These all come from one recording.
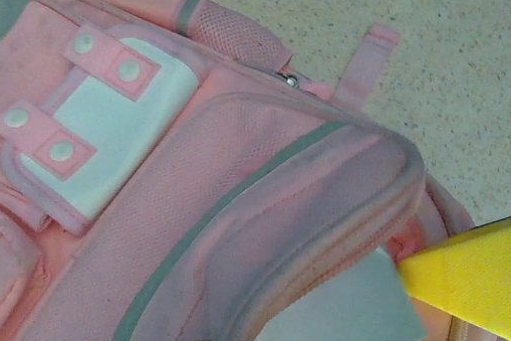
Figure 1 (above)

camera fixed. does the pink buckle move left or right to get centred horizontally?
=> right
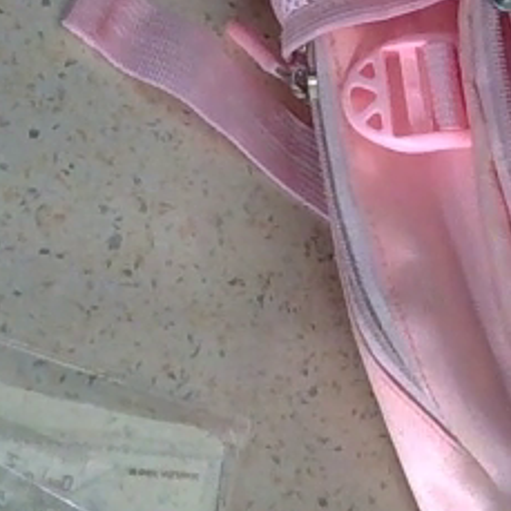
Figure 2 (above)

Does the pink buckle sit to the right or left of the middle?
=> right
